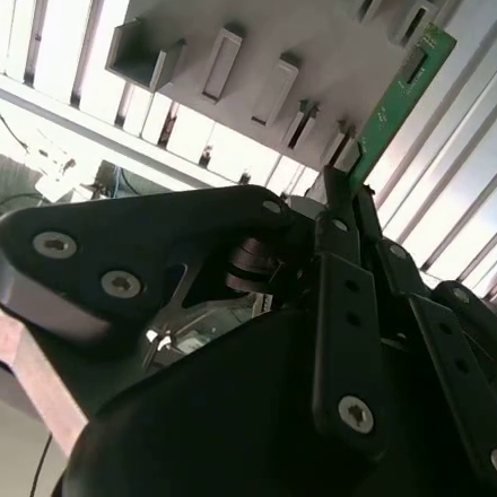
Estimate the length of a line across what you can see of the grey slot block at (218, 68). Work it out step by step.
Real size ≈ 5.5 cm
Endpoints: (207, 98), (232, 32)
Size in pixels = √((232 - 207)² + (98 - 32)²) = 71 px
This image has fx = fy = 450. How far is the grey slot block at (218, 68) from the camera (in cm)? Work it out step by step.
Distance = focal length · real size / size in pixels = 450 · 5.5 / 71 = 34.9 cm
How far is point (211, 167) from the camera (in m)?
0.409
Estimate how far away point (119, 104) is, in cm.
38.1
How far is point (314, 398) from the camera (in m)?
0.066
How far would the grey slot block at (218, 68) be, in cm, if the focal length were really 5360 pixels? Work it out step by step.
Distance = focal length · real size / size in pixels = 5360 · 5.5 / 71 = 415.2 cm
